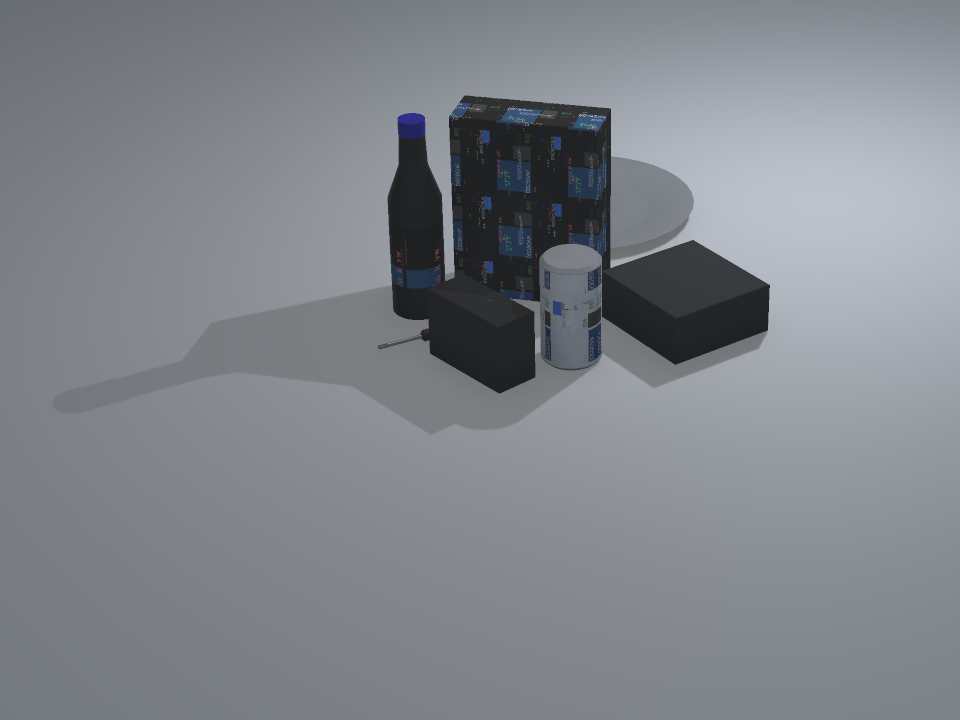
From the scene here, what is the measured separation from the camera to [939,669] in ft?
6.49

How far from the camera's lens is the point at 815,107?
119.03 inches

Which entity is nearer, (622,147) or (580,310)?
(580,310)

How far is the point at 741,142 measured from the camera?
2934 mm

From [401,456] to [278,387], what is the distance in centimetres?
19.6

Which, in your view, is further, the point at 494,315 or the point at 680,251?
the point at 680,251

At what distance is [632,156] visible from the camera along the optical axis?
290.6cm

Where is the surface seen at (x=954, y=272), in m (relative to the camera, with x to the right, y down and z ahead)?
(0.542, -0.100, 2.611)

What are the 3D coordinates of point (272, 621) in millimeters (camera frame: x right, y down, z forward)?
(-188, 236, 2065)

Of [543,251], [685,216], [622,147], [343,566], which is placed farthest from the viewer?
[622,147]

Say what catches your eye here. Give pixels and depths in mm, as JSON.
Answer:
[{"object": "box", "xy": [481, 333], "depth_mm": 2389}]

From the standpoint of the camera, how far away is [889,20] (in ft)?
10.77

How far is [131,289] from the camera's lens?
8.625ft

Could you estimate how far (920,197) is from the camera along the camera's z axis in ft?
9.12

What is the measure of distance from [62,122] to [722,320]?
1.04 metres

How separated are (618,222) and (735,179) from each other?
0.634 ft

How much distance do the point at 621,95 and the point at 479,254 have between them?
1.942ft

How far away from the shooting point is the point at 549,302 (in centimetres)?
240.7
